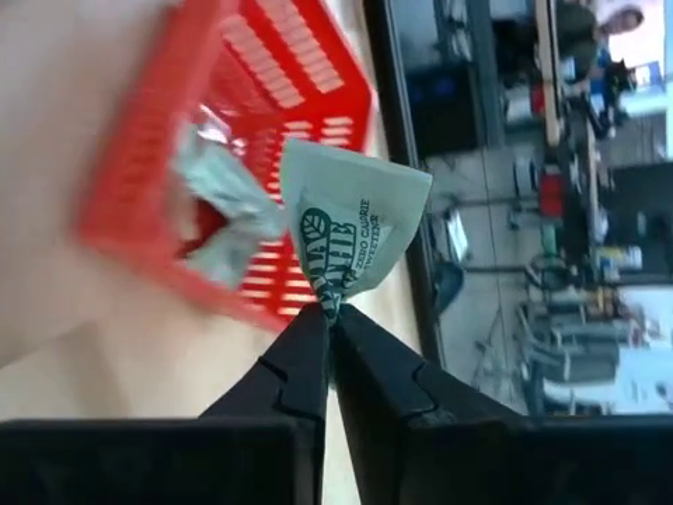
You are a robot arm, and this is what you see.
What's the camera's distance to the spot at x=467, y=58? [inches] roughly 97.7 inches
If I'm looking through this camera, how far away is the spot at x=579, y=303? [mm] roughly 3977 millimetres
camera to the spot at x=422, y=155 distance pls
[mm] roughly 2645 millimetres
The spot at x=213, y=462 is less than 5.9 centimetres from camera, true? yes
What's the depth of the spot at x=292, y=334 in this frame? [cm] roughly 8.7 centimetres
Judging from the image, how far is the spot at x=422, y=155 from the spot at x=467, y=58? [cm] roughly 54.6 centimetres
